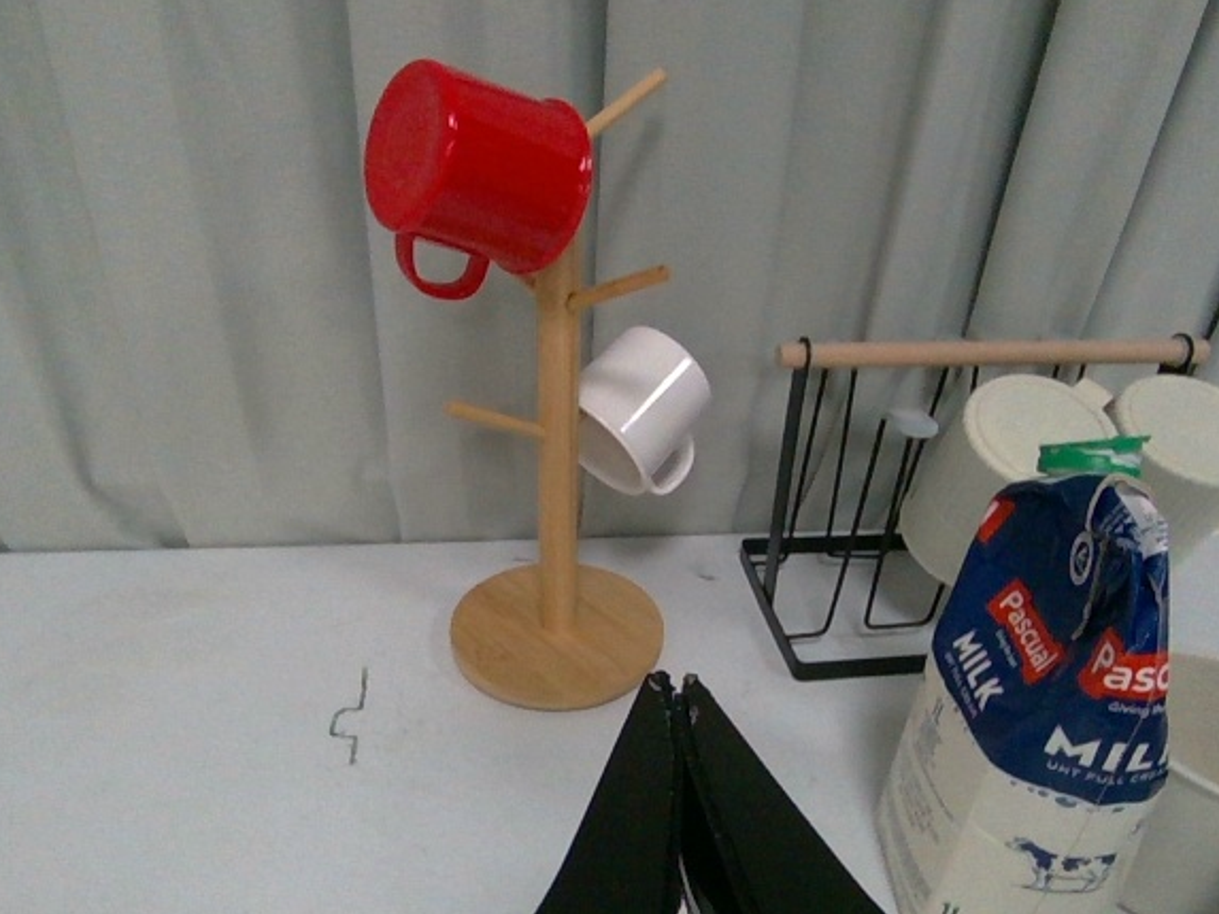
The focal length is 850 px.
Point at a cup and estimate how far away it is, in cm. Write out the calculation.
Position in the image: (643, 392)
Endpoints: (619, 489), (659, 333)
Apparent size = sqrt((659 - 619)^2 + (489 - 333)^2) = 161 px
Real size: about 8.9 cm
Distance from the camera = focal length * real size / apparent size = 850 * 8.9 / 161 = 47.0 cm
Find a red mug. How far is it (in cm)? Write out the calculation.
Position in the image: (477, 164)
Endpoints: (366, 157), (580, 223)
Apparent size = sqrt((580 - 366)^2 + (223 - 157)^2) = 224 px
Real size: about 9.0 cm
Distance from the camera = focal length * real size / apparent size = 850 * 9.0 / 224 = 34.2 cm
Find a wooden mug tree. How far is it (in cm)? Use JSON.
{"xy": [558, 632], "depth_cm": 49.5}
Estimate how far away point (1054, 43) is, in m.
0.43
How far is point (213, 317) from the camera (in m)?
0.47
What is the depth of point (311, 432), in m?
0.53
